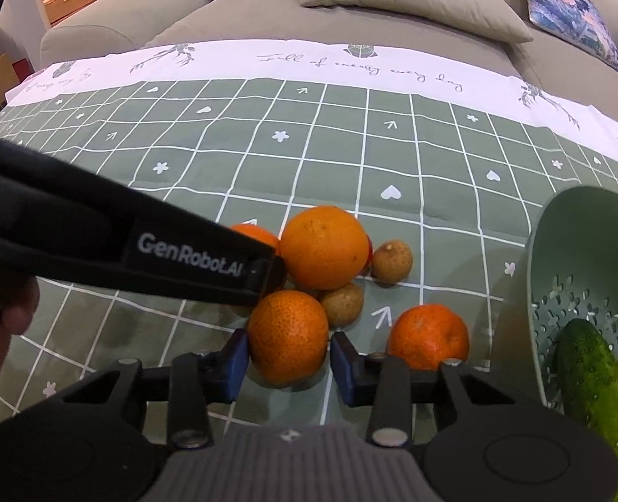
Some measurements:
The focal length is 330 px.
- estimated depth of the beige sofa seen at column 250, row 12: 54.3 centimeters
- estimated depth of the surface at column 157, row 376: 8.2 centimeters
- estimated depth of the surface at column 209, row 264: 7.8 centimeters
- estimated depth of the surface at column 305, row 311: 13.1 centimeters
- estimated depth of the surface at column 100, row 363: 16.8 centimeters
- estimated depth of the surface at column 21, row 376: 15.7 centimeters
